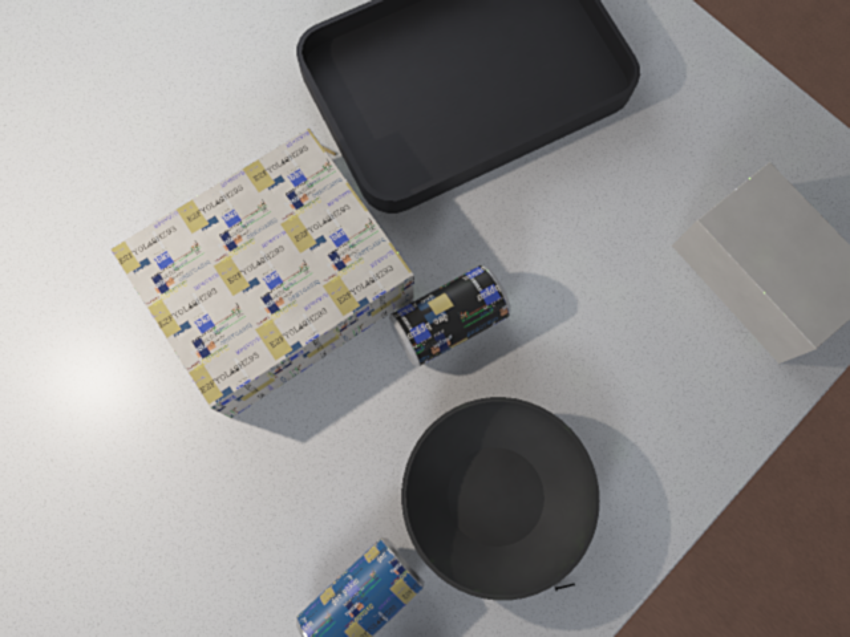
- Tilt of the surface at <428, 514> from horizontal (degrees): 36
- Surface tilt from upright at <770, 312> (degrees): 1
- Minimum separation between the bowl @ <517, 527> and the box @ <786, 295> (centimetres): 24
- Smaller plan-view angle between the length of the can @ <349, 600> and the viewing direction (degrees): 44
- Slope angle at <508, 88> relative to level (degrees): 0
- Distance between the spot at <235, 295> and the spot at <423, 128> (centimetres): 32
